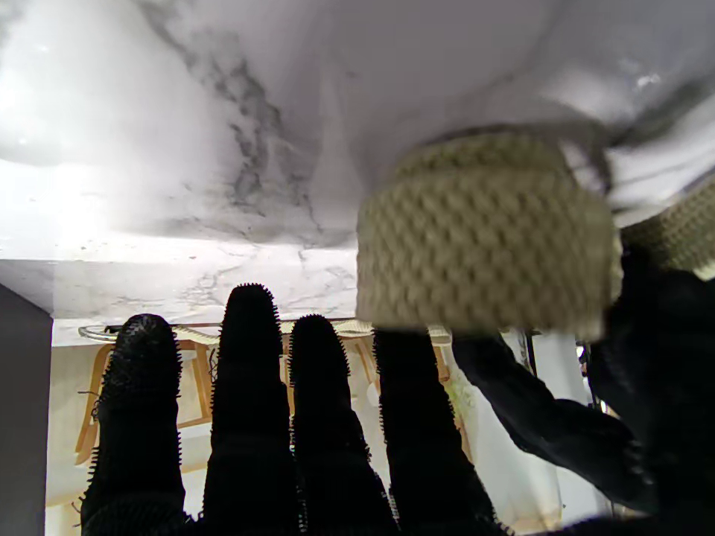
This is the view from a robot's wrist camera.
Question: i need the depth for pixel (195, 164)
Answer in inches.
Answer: 3.7 in

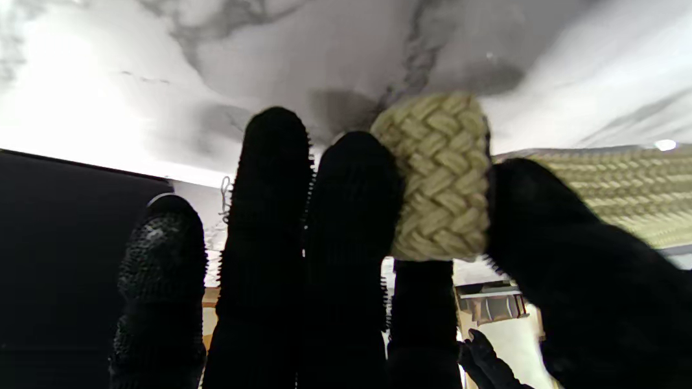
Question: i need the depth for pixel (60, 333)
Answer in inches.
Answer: 4.0 in

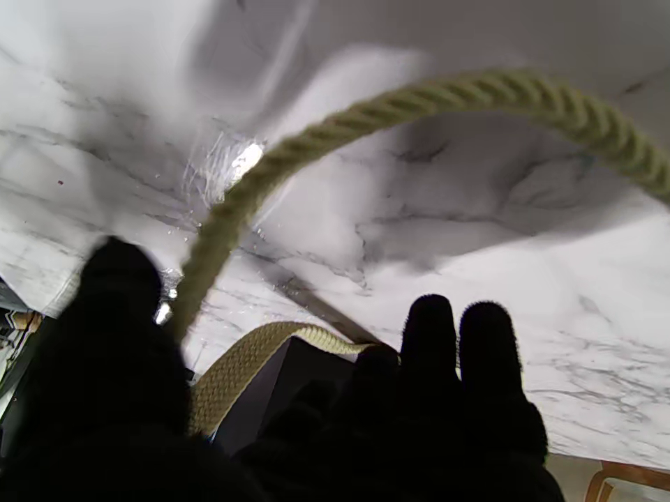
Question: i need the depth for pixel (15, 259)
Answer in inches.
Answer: 16.9 in

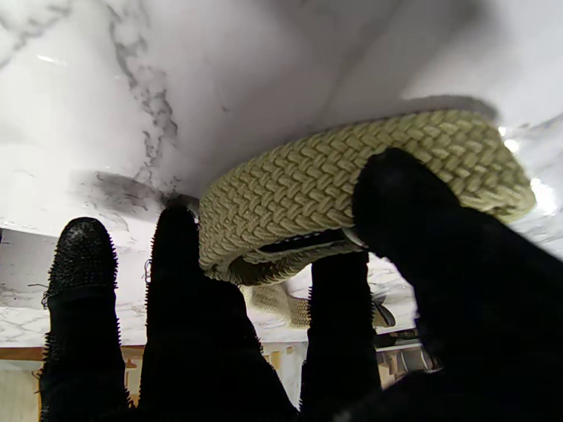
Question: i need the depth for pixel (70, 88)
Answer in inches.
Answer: 3.1 in

